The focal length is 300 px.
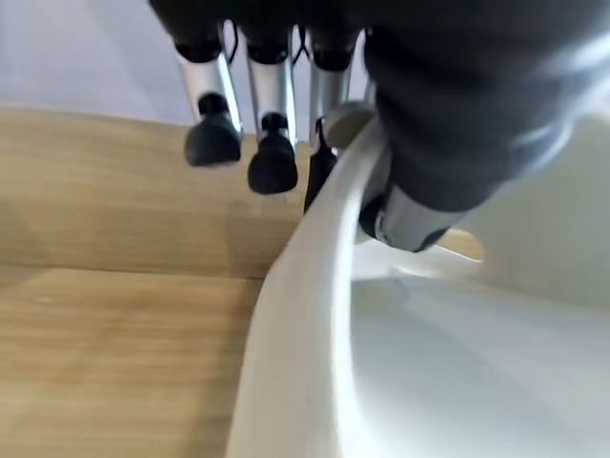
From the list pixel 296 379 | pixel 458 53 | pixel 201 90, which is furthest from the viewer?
pixel 201 90

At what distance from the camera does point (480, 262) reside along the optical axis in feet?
0.623

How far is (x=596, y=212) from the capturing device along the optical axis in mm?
145

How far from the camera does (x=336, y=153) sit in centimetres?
11.4

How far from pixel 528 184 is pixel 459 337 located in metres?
0.090

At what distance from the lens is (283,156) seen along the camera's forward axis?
12.1 centimetres

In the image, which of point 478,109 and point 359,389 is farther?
point 359,389

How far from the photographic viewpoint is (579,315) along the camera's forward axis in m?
0.165

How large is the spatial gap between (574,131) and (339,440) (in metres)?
0.164

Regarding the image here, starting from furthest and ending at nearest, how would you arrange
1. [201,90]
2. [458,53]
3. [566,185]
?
1. [566,185]
2. [201,90]
3. [458,53]

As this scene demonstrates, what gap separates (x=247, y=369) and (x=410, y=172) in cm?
11.7

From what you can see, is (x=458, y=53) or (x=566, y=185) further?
(x=566, y=185)

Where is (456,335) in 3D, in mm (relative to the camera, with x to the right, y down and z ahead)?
(75, 46, 152)

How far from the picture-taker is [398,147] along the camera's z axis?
0.066 metres

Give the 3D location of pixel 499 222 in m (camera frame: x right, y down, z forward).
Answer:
(0.112, -0.014, 0.176)

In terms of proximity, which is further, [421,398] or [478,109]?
[421,398]

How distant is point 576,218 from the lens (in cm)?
15.0

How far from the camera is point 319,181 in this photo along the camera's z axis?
0.120m

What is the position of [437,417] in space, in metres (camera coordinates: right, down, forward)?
(0.052, 0.069, 0.120)

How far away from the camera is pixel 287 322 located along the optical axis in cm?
8.8

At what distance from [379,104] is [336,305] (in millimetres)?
46

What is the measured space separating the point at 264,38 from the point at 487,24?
0.254ft
